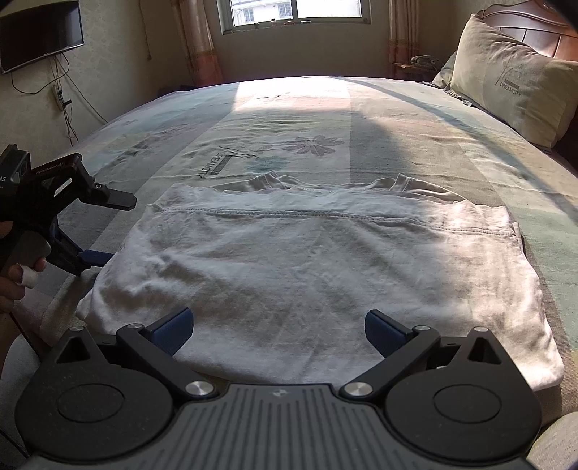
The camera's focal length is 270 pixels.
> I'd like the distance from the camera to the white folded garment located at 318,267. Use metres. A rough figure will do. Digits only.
0.24
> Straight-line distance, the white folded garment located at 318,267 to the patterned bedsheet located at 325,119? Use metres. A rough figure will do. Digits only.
0.48
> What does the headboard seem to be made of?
It seems to be made of brown wood.
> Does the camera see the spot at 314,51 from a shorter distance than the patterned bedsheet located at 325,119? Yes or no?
No.
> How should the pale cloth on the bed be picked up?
Pinch it gently at an edge or corner and lift slowly so it doesn't bunch up.
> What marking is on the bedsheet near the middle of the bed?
A dark flower-like motif
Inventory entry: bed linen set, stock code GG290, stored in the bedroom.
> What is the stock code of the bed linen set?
GG290
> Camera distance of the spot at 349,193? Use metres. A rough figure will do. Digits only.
0.32
